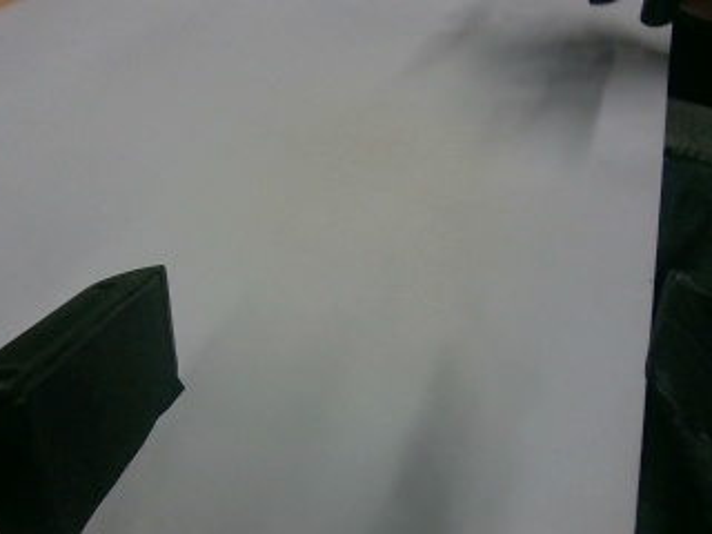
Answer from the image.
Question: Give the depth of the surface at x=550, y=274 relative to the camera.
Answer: 238 millimetres

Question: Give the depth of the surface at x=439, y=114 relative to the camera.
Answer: 320 millimetres

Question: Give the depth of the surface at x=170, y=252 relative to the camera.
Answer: 241 millimetres

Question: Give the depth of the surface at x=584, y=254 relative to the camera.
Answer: 247 millimetres

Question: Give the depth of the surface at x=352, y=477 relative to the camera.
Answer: 178 millimetres

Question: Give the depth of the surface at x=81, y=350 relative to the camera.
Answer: 67 millimetres

